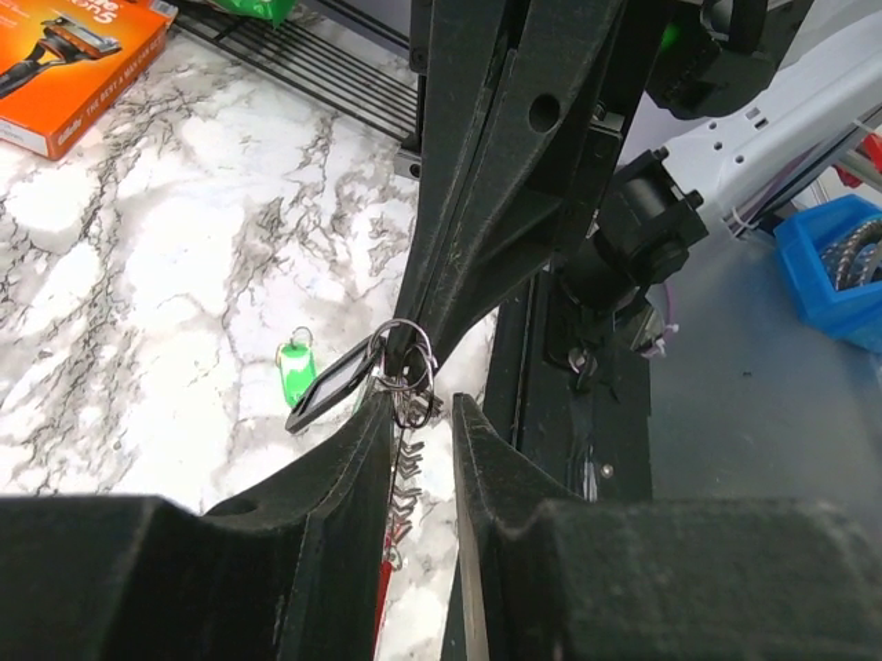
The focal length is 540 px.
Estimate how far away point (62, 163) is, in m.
0.38
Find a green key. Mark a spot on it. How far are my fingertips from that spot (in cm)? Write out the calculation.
Where the fingertips would meet: at (421, 405), depth: about 14.9 cm
Green key: at (295, 361), depth: about 37.1 cm
Ahead = object depth - fingertip depth = 37.1 - 14.9 = 22.2 cm
Right of the fingertips: about -9.6 cm
Down from the fingertips: about -0.2 cm
Total distance = sqrt(ahead^2 + right^2 + down^2) = sqrt(22.2^2 + (-9.6)^2 + (-0.2)^2) = 24.2 cm
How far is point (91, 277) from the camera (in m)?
0.34
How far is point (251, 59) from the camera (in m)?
0.50
